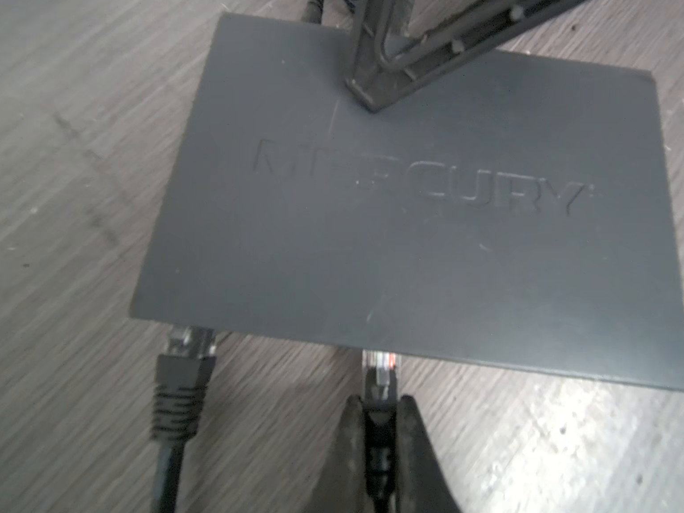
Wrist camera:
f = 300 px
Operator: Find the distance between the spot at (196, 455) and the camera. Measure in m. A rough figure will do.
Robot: 0.10m.
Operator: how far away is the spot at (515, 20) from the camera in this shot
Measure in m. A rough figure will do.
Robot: 0.07m.
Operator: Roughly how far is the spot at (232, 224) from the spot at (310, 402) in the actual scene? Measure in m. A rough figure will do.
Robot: 0.06m.
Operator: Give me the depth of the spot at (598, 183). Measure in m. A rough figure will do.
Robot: 0.10m.
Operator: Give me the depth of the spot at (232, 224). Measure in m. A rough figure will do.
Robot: 0.10m.
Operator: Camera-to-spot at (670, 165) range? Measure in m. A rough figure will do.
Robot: 0.11m.
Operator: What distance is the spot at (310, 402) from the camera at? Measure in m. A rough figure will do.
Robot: 0.11m.
